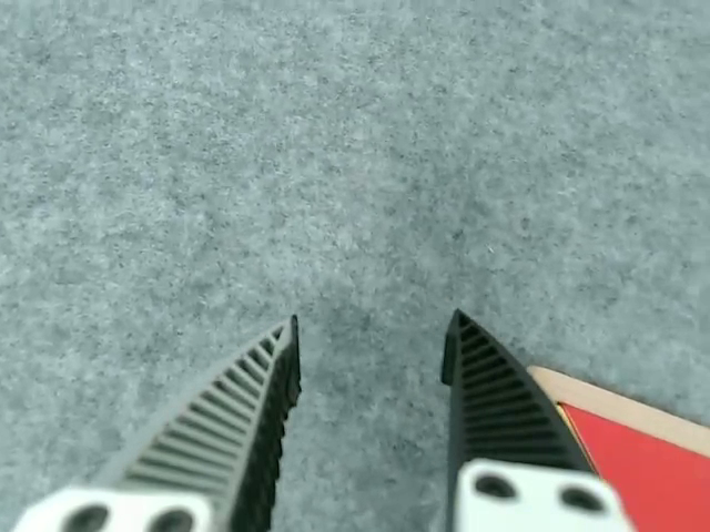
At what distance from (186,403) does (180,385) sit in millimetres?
61

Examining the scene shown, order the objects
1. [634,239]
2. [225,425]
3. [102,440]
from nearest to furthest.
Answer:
1. [225,425]
2. [102,440]
3. [634,239]

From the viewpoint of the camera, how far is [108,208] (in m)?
0.163

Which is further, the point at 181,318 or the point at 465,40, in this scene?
the point at 465,40

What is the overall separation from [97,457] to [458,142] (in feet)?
0.518

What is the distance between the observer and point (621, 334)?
0.578ft

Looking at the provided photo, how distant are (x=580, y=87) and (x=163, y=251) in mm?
170

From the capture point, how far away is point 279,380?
0.110m

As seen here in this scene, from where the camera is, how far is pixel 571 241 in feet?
0.599

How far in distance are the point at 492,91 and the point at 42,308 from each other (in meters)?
0.173

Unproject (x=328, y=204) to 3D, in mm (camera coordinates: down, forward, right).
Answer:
(-20, 174, -5)

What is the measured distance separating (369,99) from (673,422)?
151 mm

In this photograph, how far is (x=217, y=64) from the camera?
18.2 cm

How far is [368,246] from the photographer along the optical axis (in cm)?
17.2

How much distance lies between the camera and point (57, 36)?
0.574ft

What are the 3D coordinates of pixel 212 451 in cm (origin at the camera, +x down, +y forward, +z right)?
(3.2, 8.5, -2.2)

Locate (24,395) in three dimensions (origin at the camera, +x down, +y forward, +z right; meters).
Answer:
(0.039, 0.147, -0.092)

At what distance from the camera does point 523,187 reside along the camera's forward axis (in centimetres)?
18.6

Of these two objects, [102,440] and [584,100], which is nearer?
[102,440]

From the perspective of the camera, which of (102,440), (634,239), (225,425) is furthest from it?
(634,239)

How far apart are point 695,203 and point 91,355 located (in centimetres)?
21.9

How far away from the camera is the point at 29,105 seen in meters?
0.169

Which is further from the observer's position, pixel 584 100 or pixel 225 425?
pixel 584 100
